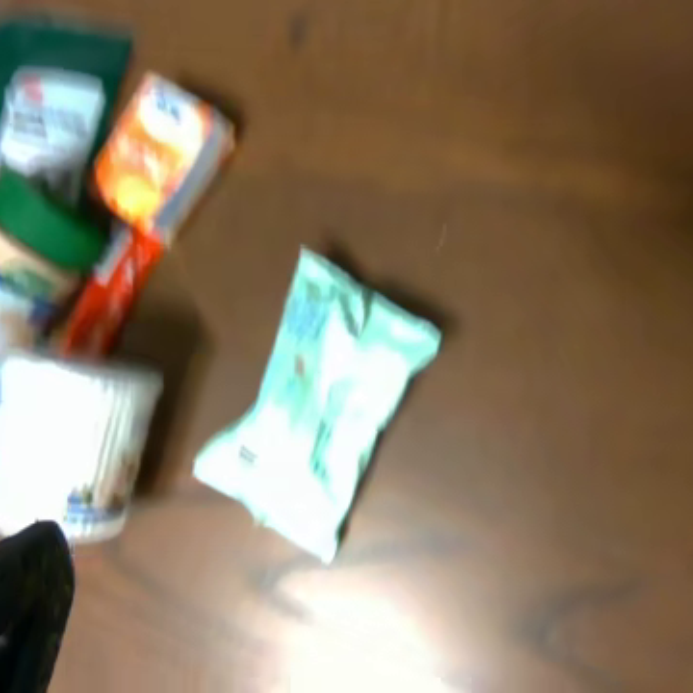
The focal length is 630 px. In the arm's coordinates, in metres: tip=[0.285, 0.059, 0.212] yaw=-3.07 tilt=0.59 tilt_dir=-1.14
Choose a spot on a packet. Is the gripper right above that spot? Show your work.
Packet: at (287, 461)
Spot straight below the gripper: (480, 467)
Offset right in the picture ≈ -0.091 m
Offset up in the picture ≈ 0.004 m
Picture right, in the arm's axes = (cos(yaw), sin(yaw)) = (cos(-3.07), sin(-3.07)) = (-0.997, -0.072)
Picture up, in the arm's axes = (-sin(yaw), cos(yaw)) = (0.072, -0.997)
Move = offset right × picture right + offset up × picture up = -0.091 × (-0.997, -0.072) + 0.004 × (0.072, -0.997) = (0.091, 0.003) m
New position = tip + move = (0.285, 0.059) + (0.091, 0.003) = (0.376, 0.062) m
Distance to move = √(0.091² + 0.003²) = 0.091 m
Lined up (within 0.02 m)? 0.091 ≥ 0.02, so no
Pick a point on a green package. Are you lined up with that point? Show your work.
Green package: at (29, 76)
Spot straight below the gripper: (480, 467)
Offset right in the picture ≈ -0.272 m
Offset up in the picture ≈ 0.235 m
Picture right, in the arm's axes = (cos(yaw), sin(yaw)) = (cos(-3.07), sin(-3.07)) = (-0.997, -0.072)
Picture up, in the arm's axes = (-sin(yaw), cos(yaw)) = (0.072, -0.997)
Move = offset right × picture right + offset up × picture up = -0.272 × (-0.997, -0.072) + 0.235 × (0.072, -0.997) = (0.288, -0.215) m
New position = tip + move = (0.285, 0.059) + (0.288, -0.215) = (0.573, -0.156) m
Distance to move = √(0.288² + (-0.215)²) = 0.359 m
Lined up (within 0.02 m)? 0.359 ≥ 0.02, so no
